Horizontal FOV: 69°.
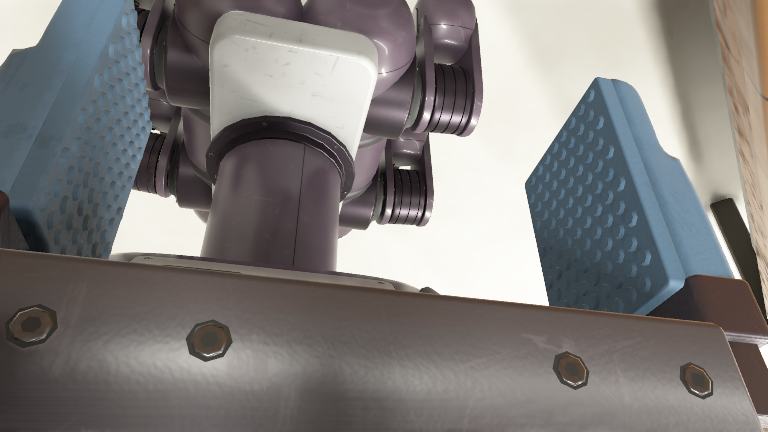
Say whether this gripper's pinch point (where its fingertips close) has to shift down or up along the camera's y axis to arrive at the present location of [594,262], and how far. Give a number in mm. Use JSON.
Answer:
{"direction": "down", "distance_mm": 35}

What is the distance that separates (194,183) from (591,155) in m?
0.797

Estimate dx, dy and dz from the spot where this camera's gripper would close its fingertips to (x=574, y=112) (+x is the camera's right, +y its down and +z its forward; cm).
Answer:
(4.8, 0.2, 0.1)

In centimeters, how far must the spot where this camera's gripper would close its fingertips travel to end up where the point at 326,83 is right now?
53.2

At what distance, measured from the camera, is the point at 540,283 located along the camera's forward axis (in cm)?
221.9

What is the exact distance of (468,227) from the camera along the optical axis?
75.10 inches

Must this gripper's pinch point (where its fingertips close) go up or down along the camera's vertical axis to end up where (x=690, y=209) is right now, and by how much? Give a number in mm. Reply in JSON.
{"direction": "down", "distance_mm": 25}

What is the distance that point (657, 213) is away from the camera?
0.101 metres

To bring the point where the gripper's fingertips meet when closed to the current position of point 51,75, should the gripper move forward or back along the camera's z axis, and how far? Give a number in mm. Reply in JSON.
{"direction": "back", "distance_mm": 42}

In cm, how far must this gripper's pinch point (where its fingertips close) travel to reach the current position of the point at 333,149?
59.4

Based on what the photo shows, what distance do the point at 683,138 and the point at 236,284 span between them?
1.746 meters

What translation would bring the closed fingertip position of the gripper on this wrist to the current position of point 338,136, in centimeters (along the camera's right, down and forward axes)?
(-5.3, -7.4, 58.2)

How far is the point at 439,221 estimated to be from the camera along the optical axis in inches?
73.94

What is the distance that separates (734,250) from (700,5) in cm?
81.1

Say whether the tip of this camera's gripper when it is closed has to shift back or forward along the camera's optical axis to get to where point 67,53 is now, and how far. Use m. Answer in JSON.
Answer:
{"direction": "back", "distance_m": 0.038}

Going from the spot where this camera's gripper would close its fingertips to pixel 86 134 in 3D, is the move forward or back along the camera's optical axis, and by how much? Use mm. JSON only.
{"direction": "back", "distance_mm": 39}

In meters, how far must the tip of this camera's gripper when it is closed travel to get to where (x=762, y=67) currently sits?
0.379

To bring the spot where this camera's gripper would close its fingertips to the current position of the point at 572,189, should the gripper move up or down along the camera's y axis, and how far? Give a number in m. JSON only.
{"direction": "down", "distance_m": 0.020}

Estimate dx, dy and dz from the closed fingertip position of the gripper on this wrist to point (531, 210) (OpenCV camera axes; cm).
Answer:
(4.3, 2.4, 1.7)

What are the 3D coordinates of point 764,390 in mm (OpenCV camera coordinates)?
(56, 26, 83)
